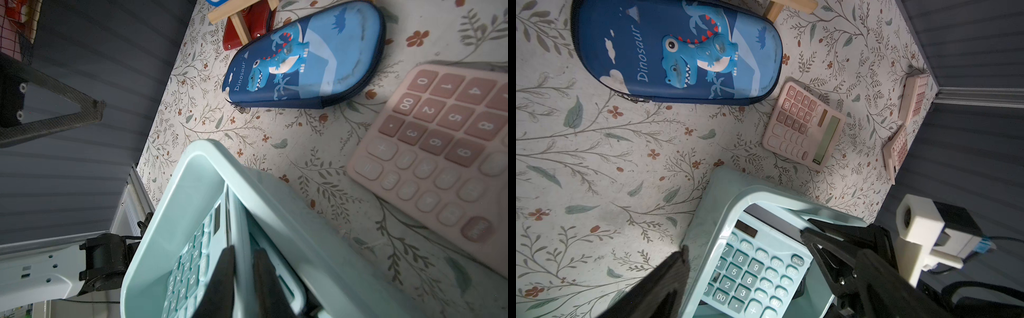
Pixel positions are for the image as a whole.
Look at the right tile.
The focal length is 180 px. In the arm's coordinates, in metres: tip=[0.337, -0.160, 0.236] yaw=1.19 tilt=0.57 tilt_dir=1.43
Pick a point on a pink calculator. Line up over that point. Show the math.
Pink calculator: at (802, 124)
Spot straight below the gripper: (693, 150)
Offset right in the picture ≈ 0.190 m
Offset up in the picture ≈ 0.024 m
Picture right, in the arm's axes = (cos(yaw), sin(yaw)) = (cos(1.19), sin(1.19)) = (0.372, 0.928)
Picture up, in the arm's axes = (-sin(yaw), cos(yaw)) = (-0.928, 0.372)
Move = offset right × picture right + offset up × picture up = 0.190 × (0.372, 0.928) + 0.024 × (-0.928, 0.372) = (0.048, 0.185) m
New position = tip + move = (0.337, -0.160) + (0.048, 0.185) = (0.385, 0.025) m
Length of the move = √(0.048² + 0.185²) = 0.191 m
Lined up before the move (within 0.02 m)? 0.191 ≥ 0.02, so no
